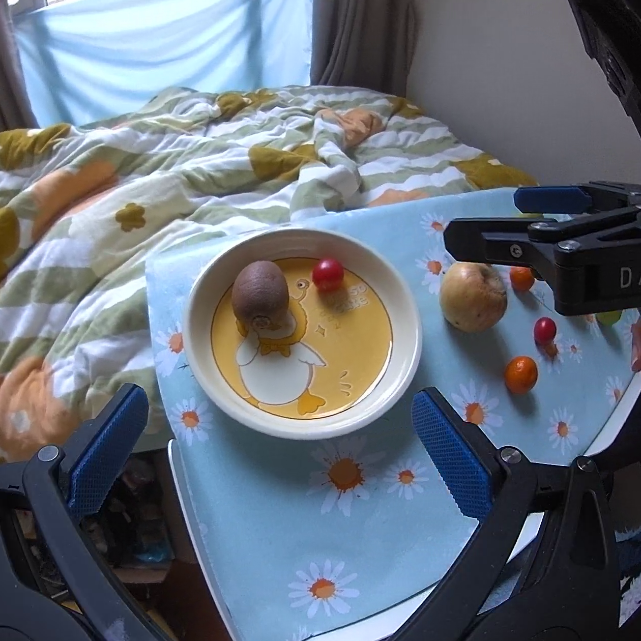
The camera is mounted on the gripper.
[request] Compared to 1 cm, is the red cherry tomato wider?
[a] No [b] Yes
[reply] b
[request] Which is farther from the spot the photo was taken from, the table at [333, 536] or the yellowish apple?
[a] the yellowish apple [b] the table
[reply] a
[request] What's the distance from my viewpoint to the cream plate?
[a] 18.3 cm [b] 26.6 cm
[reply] b
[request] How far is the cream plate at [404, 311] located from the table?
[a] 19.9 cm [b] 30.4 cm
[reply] a
